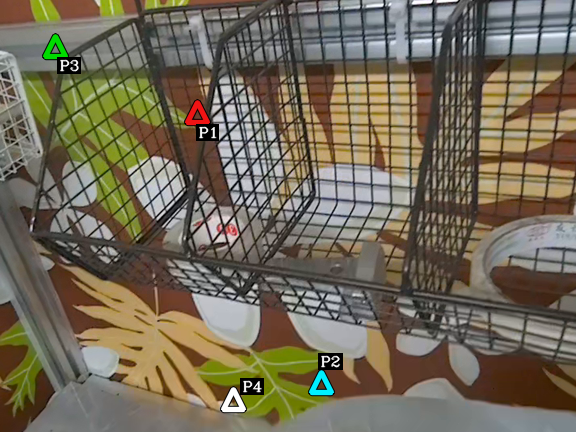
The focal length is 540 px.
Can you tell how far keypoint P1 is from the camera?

approx. 43.8cm

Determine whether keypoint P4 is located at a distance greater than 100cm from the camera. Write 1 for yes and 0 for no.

0

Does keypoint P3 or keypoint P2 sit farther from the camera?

keypoint P2

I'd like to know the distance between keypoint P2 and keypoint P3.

approx. 36.5cm

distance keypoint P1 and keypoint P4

approx. 32.5cm

